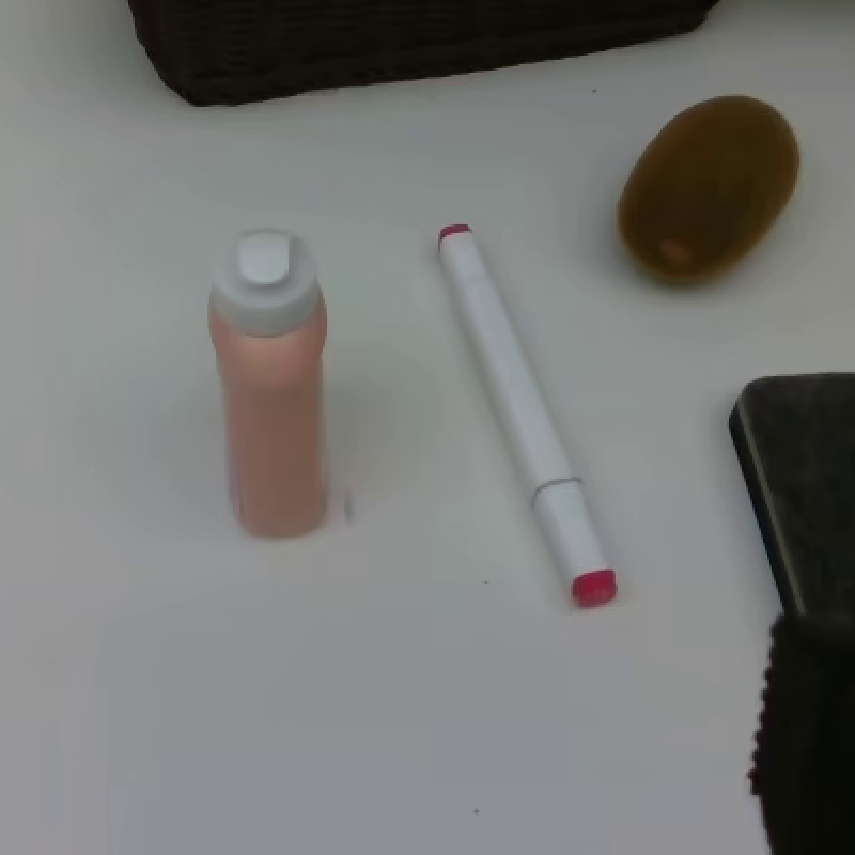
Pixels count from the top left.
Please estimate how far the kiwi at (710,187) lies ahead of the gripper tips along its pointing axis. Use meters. 0.345 m ahead.
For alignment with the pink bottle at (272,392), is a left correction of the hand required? yes
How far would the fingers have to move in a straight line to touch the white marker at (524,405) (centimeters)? The gap is 32.8 cm.
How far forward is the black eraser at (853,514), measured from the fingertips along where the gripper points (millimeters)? Estimated 256 mm.
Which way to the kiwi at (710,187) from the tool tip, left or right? right
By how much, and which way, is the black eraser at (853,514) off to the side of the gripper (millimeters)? I'd say 170 mm right.
